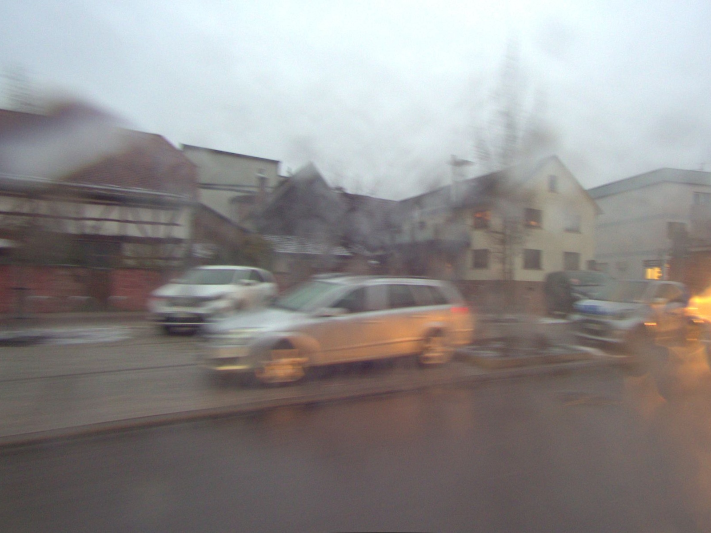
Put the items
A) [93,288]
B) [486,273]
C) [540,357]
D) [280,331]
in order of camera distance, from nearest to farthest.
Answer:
[280,331], [540,357], [93,288], [486,273]

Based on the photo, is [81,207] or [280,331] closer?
[280,331]

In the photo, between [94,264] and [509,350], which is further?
[94,264]

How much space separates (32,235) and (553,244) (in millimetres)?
28988

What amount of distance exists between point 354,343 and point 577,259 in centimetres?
2952

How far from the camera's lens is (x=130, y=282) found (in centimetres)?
1962

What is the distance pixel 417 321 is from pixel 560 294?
4.55 metres

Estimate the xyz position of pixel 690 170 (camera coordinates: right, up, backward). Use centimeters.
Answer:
(2794, 770, -3468)

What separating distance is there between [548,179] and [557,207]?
1.99 metres

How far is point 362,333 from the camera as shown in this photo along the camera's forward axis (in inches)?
261

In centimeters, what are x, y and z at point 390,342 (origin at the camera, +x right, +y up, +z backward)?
(57, -115, -685)

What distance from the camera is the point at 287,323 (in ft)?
20.0

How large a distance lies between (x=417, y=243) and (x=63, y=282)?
2255 centimetres

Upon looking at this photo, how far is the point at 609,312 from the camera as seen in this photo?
918cm

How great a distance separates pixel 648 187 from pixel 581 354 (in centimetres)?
3488

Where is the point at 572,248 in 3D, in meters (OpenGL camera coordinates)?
(15.76, 1.28, -30.78)

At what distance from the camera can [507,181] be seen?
8789mm

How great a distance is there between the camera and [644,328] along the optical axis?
8.97m

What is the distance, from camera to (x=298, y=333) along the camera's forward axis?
20.2ft

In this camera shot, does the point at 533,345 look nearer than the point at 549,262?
Yes

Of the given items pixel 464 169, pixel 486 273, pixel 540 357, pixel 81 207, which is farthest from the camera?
pixel 486 273

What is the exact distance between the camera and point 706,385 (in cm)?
1852

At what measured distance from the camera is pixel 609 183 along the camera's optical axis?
39536mm
